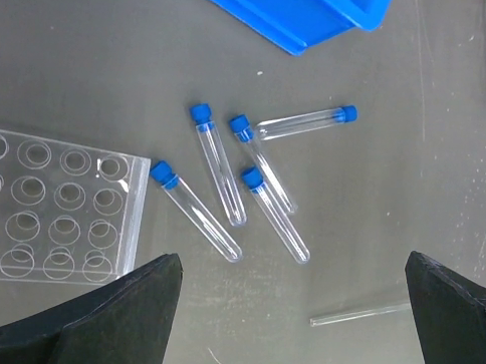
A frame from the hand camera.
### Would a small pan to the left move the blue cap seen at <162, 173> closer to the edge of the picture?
no

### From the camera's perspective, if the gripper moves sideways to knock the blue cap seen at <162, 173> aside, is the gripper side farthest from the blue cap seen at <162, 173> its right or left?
right

